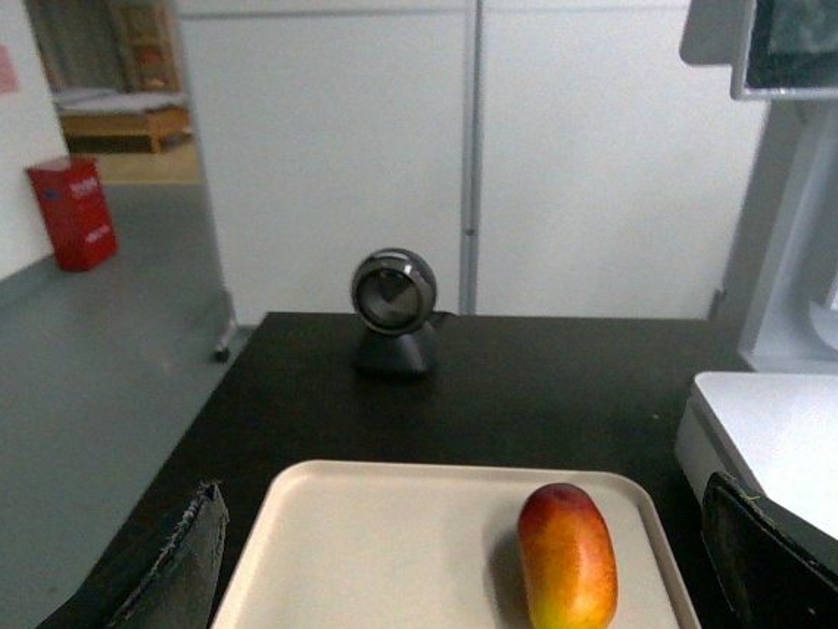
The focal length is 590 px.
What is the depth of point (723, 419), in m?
0.42
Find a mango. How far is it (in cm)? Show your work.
Position in the image: (567, 563)
Opposite edges: (521, 571), (614, 556)
Apparent size = sqrt((614 - 521)^2 + (571 - 556)^2) = 94 px
Actual size ≈ 5.8 cm
Distance = focal length * actual size / apparent size = 590 * 5.8 / 94 = 36.4 cm
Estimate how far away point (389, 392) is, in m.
0.62
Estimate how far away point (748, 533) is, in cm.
8.2
